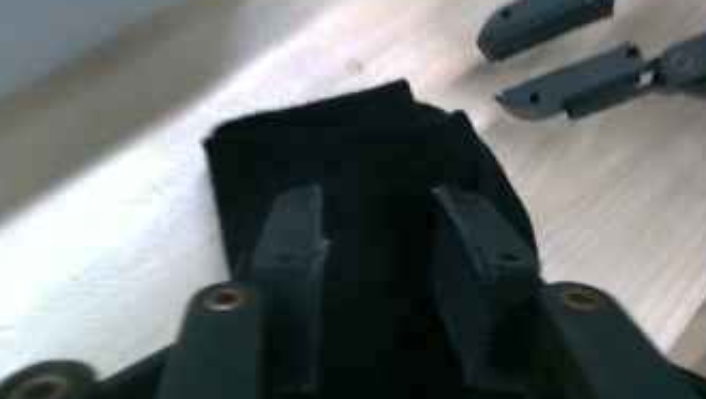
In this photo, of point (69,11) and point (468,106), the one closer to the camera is point (69,11).
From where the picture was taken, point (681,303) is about 19 cm away.
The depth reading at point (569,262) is 17 cm.
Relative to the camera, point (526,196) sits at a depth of 17 cm.
